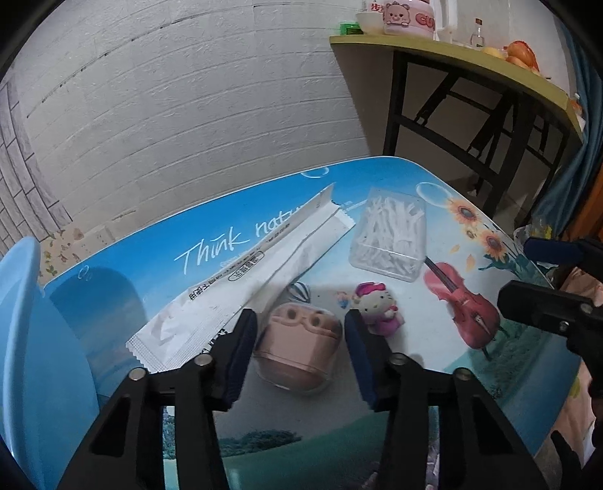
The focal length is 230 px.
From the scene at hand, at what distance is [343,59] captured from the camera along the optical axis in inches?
18.99

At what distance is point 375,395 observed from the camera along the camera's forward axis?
0.07m

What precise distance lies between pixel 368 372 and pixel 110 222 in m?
0.81

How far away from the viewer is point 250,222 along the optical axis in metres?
0.21

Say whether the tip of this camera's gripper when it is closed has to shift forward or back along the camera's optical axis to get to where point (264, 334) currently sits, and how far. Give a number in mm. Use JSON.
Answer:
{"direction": "back", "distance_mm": 21}

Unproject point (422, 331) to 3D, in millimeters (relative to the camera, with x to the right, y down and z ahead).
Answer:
(78, 48, 128)

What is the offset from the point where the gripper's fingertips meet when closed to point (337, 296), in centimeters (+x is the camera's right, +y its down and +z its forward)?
(2.4, -0.8, 2.1)

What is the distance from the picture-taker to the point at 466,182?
114.8cm

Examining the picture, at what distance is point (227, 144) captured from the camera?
0.57 m

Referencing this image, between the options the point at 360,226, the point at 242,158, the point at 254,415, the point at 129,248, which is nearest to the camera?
the point at 254,415

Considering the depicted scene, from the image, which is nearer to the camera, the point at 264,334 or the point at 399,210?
the point at 264,334

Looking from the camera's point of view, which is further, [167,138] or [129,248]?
[167,138]

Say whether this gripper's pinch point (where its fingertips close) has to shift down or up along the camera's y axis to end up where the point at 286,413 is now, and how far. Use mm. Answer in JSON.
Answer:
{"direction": "down", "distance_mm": 50}

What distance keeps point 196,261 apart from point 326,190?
0.394ft

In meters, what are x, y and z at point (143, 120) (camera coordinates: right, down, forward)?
(-0.403, -0.343, 0.412)

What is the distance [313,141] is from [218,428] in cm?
73.9

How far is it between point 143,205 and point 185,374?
2.322 feet

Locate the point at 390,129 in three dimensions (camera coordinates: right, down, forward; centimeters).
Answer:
(27.4, -38.6, 59.6)

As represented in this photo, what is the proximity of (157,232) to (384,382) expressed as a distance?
0.786 feet

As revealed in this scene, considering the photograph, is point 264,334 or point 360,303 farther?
point 360,303

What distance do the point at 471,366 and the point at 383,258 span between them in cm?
9.9

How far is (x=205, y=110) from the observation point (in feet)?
1.56

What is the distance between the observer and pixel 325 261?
172 mm

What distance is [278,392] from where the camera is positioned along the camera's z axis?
11.2cm

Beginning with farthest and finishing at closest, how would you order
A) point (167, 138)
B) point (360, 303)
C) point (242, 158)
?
point (242, 158)
point (167, 138)
point (360, 303)

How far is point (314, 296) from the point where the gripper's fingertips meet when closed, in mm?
25

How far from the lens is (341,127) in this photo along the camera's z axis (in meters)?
0.66
